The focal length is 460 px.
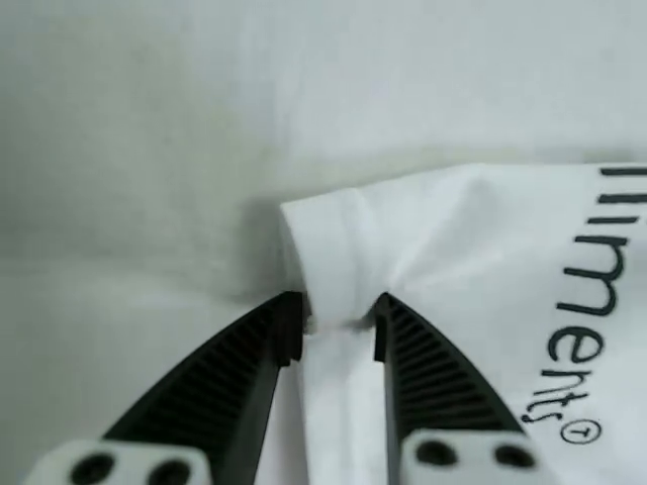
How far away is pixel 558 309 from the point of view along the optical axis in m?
0.15

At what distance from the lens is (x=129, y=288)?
13.8 cm

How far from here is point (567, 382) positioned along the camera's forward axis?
15.7 centimetres

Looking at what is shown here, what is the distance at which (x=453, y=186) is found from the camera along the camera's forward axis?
12.6cm

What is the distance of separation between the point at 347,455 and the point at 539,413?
0.07 m

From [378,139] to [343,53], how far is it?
0.078 ft

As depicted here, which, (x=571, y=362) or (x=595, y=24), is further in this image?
(x=571, y=362)

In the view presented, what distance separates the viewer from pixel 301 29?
10.7cm

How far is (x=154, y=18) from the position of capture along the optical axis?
0.10 metres

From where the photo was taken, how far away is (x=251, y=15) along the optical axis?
105 mm

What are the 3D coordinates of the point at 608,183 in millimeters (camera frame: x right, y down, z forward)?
(82, -17, 133)

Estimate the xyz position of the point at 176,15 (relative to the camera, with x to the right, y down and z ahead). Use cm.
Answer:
(-3.3, -5.2, 10.4)

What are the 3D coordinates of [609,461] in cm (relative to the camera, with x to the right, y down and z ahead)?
(10.6, 8.1, 16.9)

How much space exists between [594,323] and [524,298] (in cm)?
2.8

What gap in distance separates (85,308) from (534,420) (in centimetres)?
15.5

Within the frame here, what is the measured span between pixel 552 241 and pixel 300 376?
90mm

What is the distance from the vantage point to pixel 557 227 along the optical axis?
137mm

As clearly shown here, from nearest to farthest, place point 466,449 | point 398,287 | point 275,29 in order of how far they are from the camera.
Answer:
point 466,449, point 275,29, point 398,287

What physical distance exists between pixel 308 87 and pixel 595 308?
11.5 centimetres

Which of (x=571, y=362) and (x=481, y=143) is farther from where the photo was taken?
(x=571, y=362)

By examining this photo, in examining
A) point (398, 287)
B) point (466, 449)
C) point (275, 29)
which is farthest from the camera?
point (398, 287)

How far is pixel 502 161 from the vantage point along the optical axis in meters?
0.13
